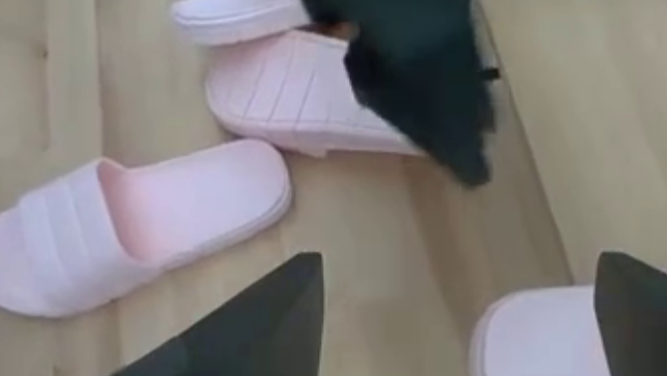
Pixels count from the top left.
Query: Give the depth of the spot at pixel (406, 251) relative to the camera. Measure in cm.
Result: about 53.2 centimeters
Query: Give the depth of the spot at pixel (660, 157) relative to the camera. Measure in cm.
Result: about 39.0 centimeters
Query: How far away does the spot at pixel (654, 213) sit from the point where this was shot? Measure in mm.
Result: about 376 millimeters
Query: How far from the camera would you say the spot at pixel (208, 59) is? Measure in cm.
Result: about 62.5 centimeters
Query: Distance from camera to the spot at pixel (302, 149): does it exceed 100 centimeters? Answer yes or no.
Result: no
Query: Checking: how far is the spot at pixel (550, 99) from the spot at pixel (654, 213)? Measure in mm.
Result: about 98 millimeters
